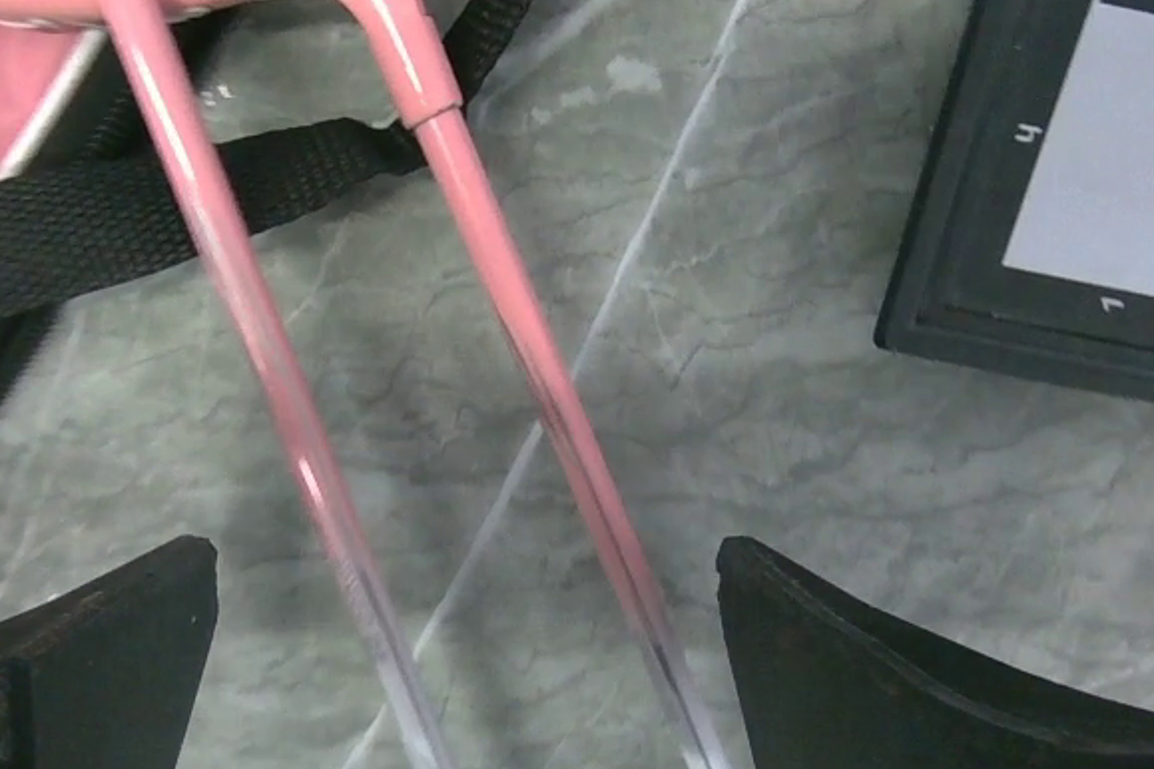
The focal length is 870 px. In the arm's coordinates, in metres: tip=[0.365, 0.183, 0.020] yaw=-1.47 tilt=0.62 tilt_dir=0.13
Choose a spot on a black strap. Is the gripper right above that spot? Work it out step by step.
Black strap: at (22, 242)
Where the gripper would land: (464, 533)
Gap right in the image: about -0.065 m
Gap up in the image: about 0.053 m
Image right, in the arm's axes = (cos(yaw), sin(yaw)) = (cos(-1.47), sin(-1.47)) = (0.101, -0.995)
Image up, in the arm's axes = (-sin(yaw), cos(yaw)) = (0.995, 0.101)
Move = gap right * image right + gap up * image up = -0.065 * (0.101, -0.995) + 0.053 * (0.995, 0.101) = (0.046, 0.070) m
New position = tip + move = (0.365, 0.183) + (0.046, 0.070) = (0.411, 0.253) m
Distance to move = sqrt(0.046^2 + 0.070^2) = 0.084 m
Lined up (within 0.02 m)? 0.084 >= 0.02, so no
